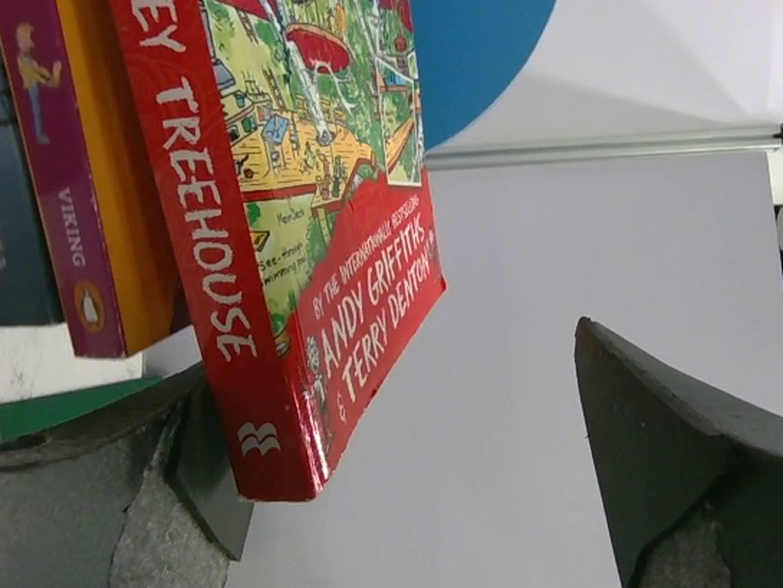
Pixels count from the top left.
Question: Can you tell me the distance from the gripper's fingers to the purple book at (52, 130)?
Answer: 9.3 cm

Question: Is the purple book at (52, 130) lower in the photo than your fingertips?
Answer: no

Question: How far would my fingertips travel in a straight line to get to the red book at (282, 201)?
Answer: 6.2 cm

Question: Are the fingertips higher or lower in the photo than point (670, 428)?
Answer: higher

